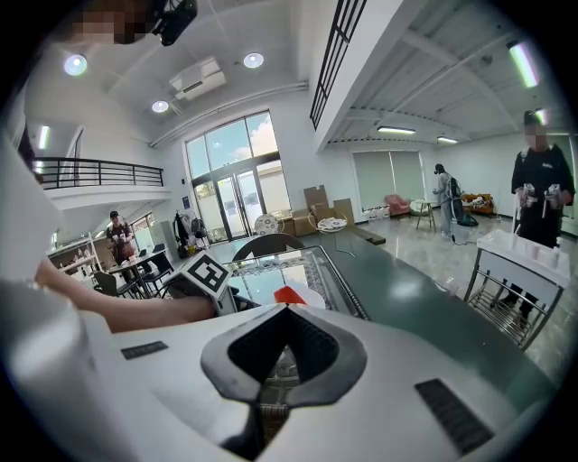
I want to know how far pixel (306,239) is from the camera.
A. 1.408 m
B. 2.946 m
B
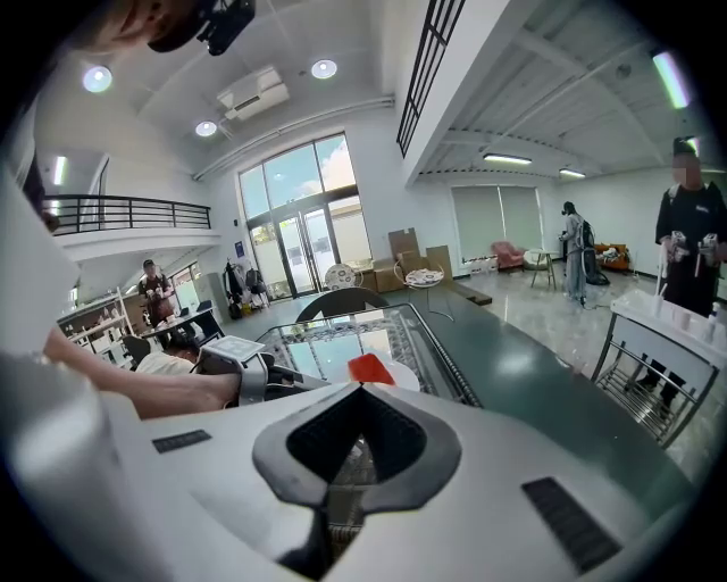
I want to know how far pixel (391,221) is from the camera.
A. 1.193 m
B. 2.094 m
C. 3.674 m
C
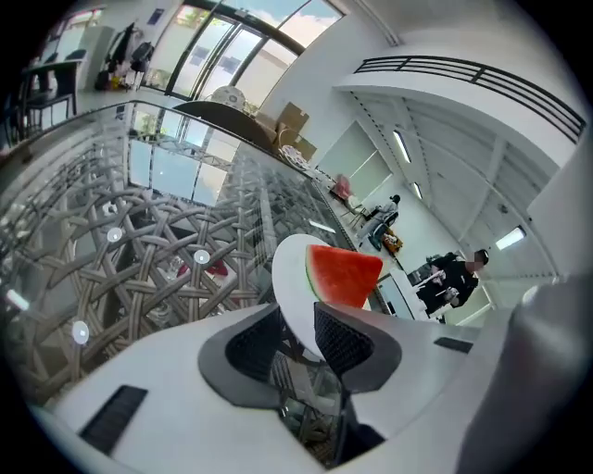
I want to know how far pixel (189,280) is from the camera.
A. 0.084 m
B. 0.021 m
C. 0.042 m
A
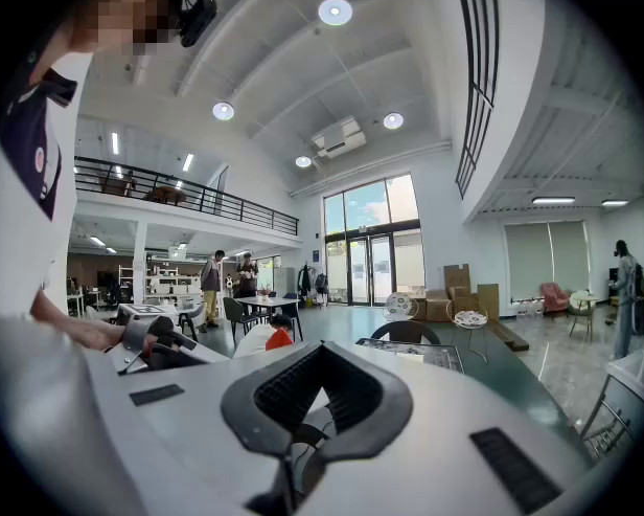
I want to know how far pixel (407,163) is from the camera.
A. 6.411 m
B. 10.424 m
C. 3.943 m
C
